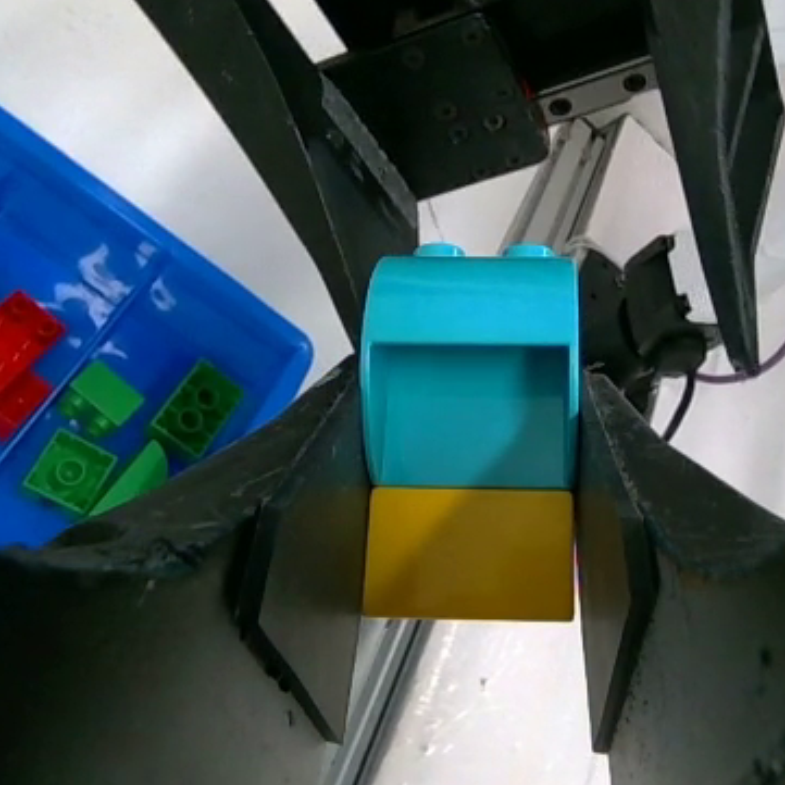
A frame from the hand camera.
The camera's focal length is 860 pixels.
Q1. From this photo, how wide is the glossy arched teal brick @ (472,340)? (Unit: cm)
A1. Around 3 cm.

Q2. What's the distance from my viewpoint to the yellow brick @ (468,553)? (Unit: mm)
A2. Around 128 mm.

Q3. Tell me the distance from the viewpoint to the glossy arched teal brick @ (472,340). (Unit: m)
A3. Around 0.13 m.

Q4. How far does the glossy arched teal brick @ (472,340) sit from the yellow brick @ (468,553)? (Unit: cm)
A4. Around 3 cm.

